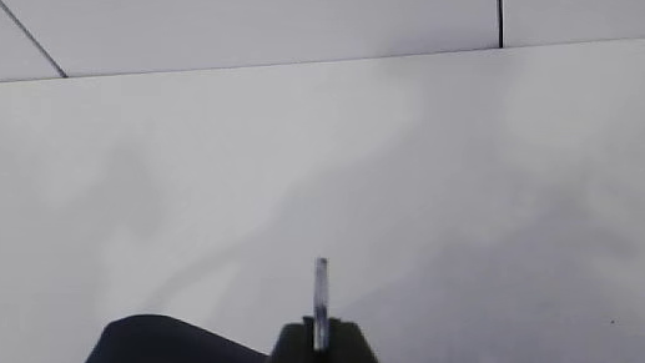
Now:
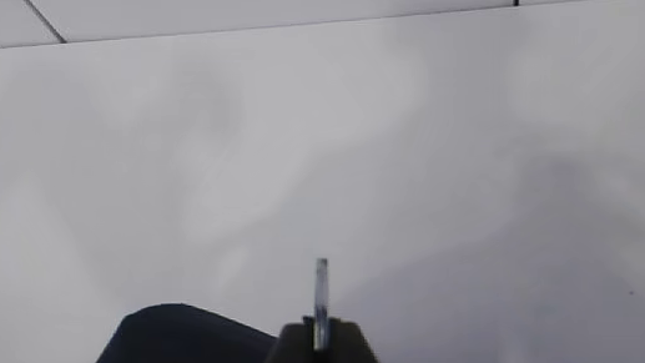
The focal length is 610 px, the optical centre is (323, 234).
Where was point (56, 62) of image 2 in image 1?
[58, 96]
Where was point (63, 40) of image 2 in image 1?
[64, 75]
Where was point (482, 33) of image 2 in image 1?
[470, 72]
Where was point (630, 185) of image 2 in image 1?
[613, 220]
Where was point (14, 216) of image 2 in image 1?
[12, 246]
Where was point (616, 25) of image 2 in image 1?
[598, 66]
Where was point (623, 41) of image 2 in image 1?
[604, 82]
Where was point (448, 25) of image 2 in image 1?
[437, 65]
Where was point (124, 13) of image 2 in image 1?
[124, 50]
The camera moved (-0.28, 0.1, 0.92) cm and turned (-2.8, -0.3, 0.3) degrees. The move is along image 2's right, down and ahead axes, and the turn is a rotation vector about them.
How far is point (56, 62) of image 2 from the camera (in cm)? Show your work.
In image 1: (58, 96)
Lens distortion: small
Without the rotation = (58, 96) rotated by (2.8, 0.3, -0.3) degrees = (58, 66)
Parallax in y = 66 - 62 = 4 px, too small to triangulate
Depth ≈ 56.7 cm
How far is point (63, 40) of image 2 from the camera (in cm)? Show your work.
In image 1: (64, 75)
Lens distortion: small
Without the rotation = (64, 75) rotated by (2.8, 0.3, -0.3) degrees = (63, 44)
Parallax in y = 44 - 40 = 4 px, too small to triangulate
Depth ≈ 57.7 cm
